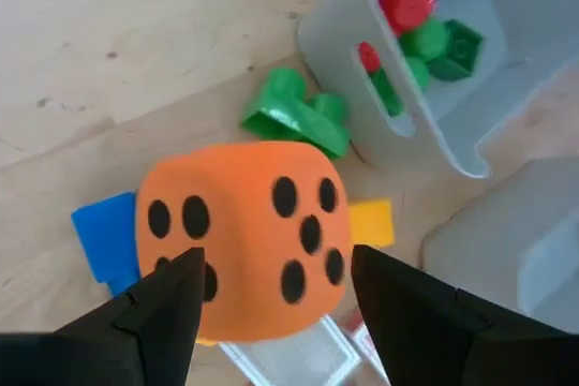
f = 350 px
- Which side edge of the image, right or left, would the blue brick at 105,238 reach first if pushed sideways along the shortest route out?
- Left.
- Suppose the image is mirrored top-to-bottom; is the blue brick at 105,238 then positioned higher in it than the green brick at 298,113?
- Yes.
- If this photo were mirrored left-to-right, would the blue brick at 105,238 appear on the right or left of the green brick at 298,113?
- Right.
